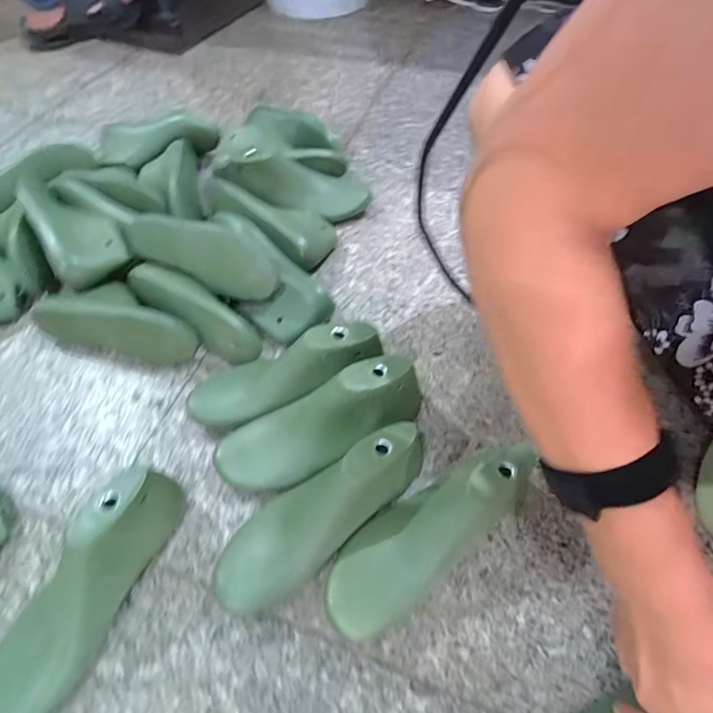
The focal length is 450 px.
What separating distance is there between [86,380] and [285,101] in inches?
26.37

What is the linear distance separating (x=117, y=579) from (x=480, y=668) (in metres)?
0.30

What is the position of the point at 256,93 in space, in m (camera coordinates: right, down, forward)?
(-0.204, -0.540, 0.923)

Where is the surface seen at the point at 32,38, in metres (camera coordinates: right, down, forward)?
(-0.804, -0.789, 1.116)

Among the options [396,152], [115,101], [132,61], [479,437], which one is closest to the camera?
[479,437]

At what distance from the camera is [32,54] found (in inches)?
43.75

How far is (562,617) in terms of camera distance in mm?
365

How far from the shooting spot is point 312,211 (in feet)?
2.07

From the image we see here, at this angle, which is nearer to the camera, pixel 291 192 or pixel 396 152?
pixel 291 192

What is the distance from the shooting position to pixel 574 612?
0.37m

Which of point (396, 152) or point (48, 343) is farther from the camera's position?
point (396, 152)

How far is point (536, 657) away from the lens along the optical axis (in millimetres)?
350

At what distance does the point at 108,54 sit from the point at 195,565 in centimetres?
120.7

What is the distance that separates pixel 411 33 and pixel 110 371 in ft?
3.40

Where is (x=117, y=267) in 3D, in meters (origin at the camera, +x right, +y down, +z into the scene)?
(-0.295, -0.110, 0.554)

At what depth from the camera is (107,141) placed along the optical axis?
756 millimetres

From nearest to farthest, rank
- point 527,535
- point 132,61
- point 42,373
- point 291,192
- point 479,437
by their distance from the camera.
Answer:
point 527,535 → point 479,437 → point 42,373 → point 291,192 → point 132,61

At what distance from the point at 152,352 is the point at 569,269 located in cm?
46.4

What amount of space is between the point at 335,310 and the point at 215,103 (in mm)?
623

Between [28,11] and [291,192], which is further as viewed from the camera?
[28,11]

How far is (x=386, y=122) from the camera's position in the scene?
2.714ft

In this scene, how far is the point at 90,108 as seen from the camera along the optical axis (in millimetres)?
918

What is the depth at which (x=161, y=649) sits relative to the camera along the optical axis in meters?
0.37
